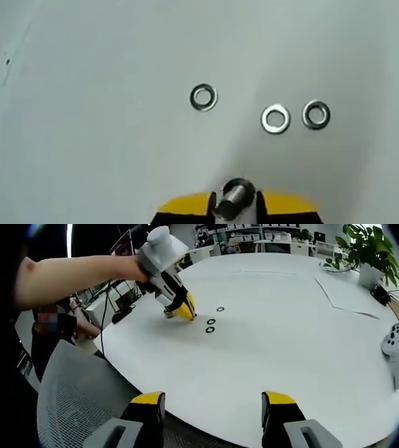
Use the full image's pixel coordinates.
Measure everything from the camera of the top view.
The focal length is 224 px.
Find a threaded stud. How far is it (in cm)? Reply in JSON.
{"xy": [233, 198], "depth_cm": 12.1}
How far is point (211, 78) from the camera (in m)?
0.160
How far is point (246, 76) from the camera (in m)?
0.157
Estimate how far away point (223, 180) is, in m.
0.138
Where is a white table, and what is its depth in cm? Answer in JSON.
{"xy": [145, 5], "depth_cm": 19.3}
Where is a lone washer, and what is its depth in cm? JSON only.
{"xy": [203, 96], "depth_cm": 15.7}
